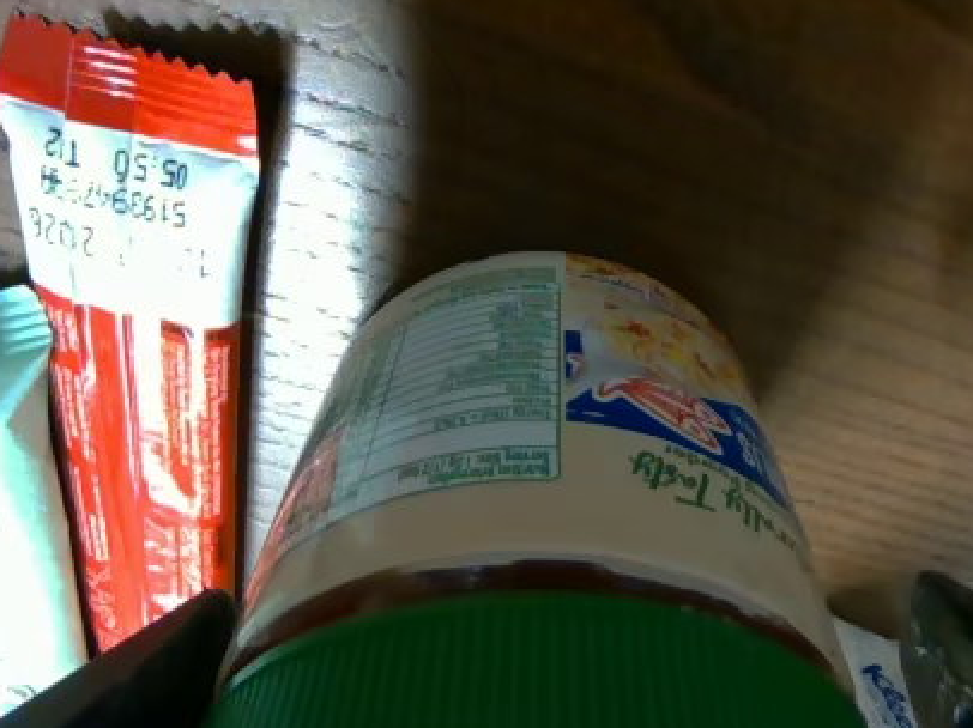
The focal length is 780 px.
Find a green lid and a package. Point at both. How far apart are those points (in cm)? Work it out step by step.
Green lid: pixel (487, 693), depth ≈ 5.6 cm
Package: pixel (130, 128), depth ≈ 9.5 cm
Difference in the image plane ≈ 7.1 cm
Depth difference = 9.5 - 5.6 = 3.9 cm
Distance = sqrt(difference in the image plane^2 + depth difference^2) = sqrt(7.1^2 + 3.9^2) = 8.1 cm
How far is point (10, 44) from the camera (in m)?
0.09
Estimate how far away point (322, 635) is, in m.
0.06
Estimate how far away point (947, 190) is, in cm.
10.8
